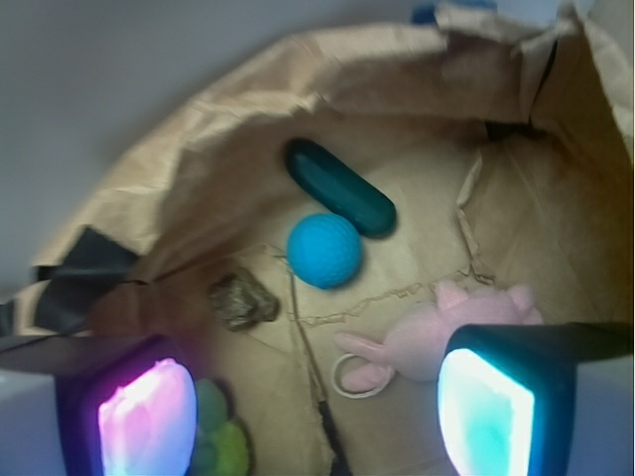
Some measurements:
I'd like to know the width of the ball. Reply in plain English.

It's about 3.9cm across.

